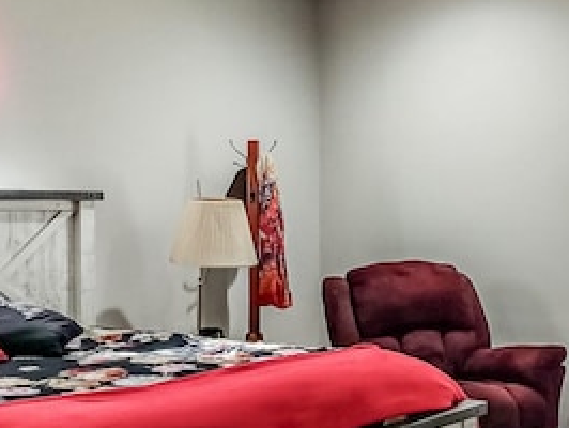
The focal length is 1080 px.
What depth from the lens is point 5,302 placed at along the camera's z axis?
15.5 feet

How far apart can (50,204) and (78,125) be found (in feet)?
1.44

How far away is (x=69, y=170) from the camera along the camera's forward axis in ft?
17.2

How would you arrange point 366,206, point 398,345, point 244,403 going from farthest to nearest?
point 366,206
point 398,345
point 244,403

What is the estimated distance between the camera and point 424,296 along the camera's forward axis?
5435 mm

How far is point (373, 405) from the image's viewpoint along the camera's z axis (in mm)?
3451

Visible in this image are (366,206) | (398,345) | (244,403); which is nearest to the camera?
(244,403)

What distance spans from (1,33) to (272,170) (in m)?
1.71

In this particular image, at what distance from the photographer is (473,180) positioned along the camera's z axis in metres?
5.92

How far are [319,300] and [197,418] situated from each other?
3.69 metres

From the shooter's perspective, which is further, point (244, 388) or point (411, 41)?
point (411, 41)

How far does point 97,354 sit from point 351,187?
2580mm

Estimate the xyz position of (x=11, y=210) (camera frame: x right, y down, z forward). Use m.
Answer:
(-1.19, -0.01, 4.92)

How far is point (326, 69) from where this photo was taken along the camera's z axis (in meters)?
6.60

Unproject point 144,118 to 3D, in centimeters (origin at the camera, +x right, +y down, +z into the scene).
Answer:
(-70, -48, 557)

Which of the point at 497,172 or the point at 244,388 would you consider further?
the point at 497,172

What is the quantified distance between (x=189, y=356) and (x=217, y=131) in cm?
211

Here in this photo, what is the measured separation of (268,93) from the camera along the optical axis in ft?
20.5

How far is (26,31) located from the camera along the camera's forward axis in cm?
507

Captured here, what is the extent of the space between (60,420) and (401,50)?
4.00 meters

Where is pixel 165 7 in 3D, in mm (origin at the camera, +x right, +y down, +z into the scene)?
(-598, -1054, 5680)

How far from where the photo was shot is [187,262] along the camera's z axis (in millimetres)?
5302
